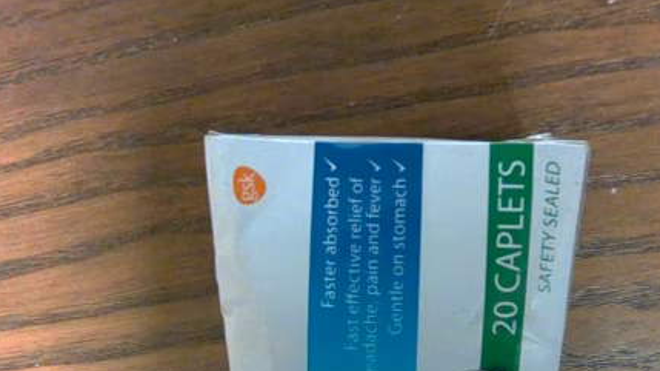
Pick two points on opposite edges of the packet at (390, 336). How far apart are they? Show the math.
Physical size ~ 4.8 cm
Edges: (227, 336), (562, 337)
Size in the image = sqrt((562 - 227)**2 + (337 - 336)**2) = 335 px
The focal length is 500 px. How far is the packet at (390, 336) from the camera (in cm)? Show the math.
Depth = focal length * physical size / size in the image = 500 * 4.8 / 335 = 7.2 cm
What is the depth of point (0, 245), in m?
0.103
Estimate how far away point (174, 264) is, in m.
0.100
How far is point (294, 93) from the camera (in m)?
0.093
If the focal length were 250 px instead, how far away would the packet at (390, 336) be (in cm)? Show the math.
Depth = focal length * physical size / size in the image = 250 * 4.8 / 335 = 3.6 cm
